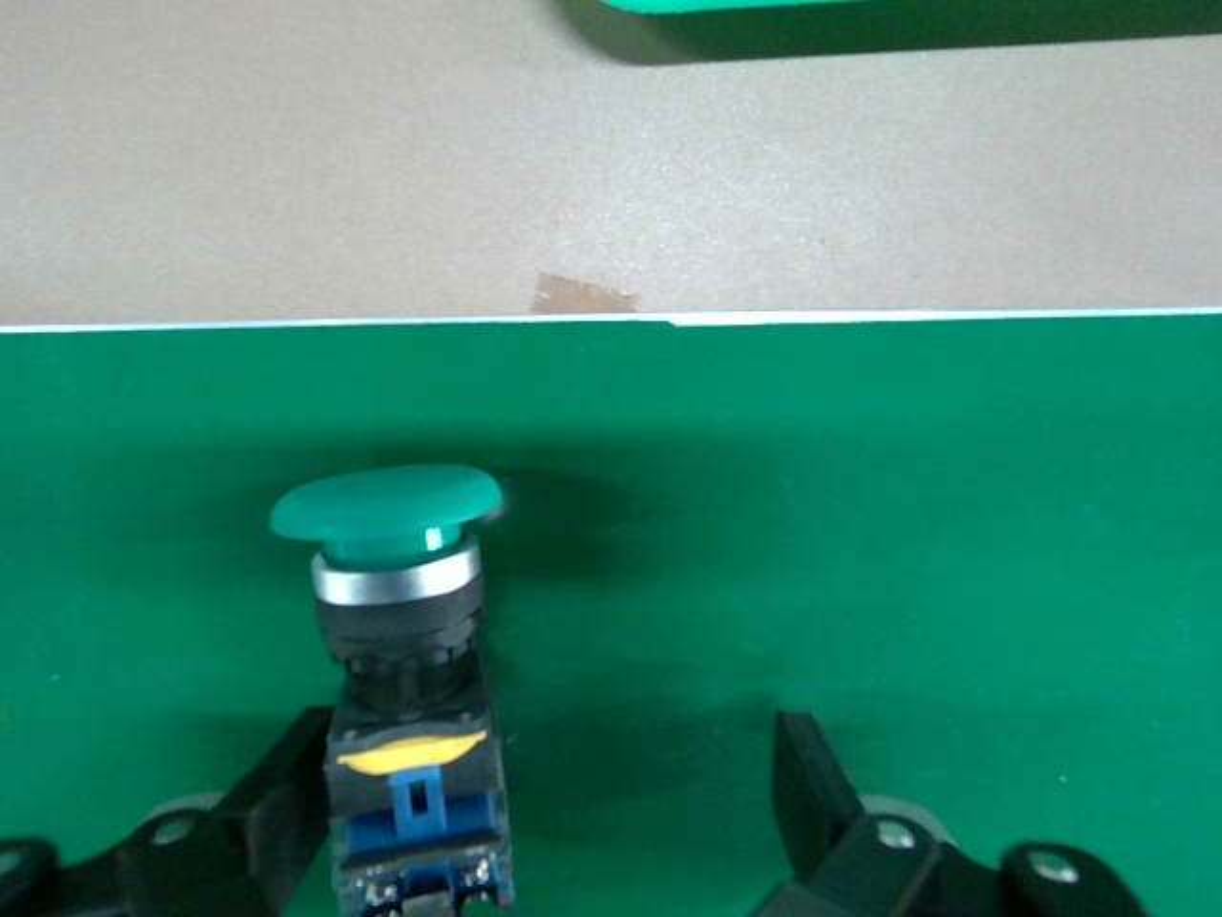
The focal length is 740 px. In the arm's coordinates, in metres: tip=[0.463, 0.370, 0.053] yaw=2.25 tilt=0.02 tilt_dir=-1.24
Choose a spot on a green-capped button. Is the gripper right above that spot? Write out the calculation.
Green-capped button: pixel (388, 516)
Spot straight below the gripper: (567, 730)
Gap right in the image: about -0.027 m
Gap up in the image: about 0.054 m
Image right, in the arm's axes = (cos(yaw), sin(yaw)) = (cos(2.25), sin(2.25)) = (-0.628, 0.778)
Image up, in the arm's axes = (-sin(yaw), cos(yaw)) = (-0.778, -0.628)
Move = gap right * image right + gap up * image up = -0.027 * (-0.628, 0.778) + 0.054 * (-0.778, -0.628) = (-0.025, -0.055) m
Target = tip + move = (0.463, 0.370) + (-0.025, -0.055) = (0.438, 0.315) m
Length of the move = sqrt((-0.025)^2 + (-0.055)^2) = 0.060 m
Lined up (within 0.02 m)? 0.060 >= 0.02, so no
